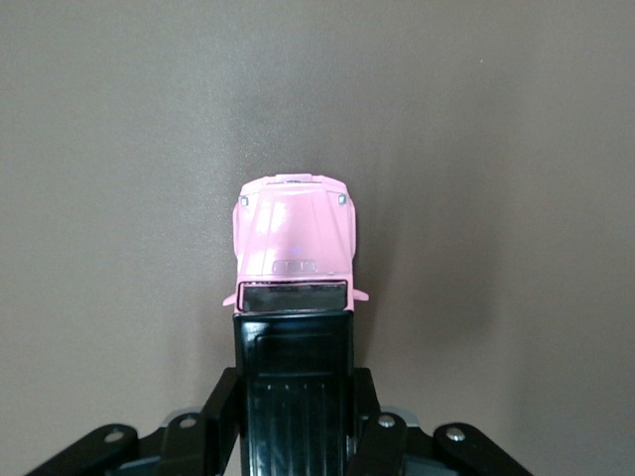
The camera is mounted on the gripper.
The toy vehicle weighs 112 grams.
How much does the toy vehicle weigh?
The toy vehicle weighs 112 grams.
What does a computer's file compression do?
It makes files take up less storage space by encoding their data more efficiently.
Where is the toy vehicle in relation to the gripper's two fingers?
Between the two fingers
How much depth separates pixel column 444, row 440 from pixel column 87, row 287?
0.072 m
For this image, determine the depth of pixel column 510, row 453.
0.194 m
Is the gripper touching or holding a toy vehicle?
Yes, the gripper has a toy vehicle between its fingers.
How much depth separates the pink jeep toy located at column 294, row 244 from pixel column 394, row 316?
0.032 m
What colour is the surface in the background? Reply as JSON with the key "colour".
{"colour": "grey"}
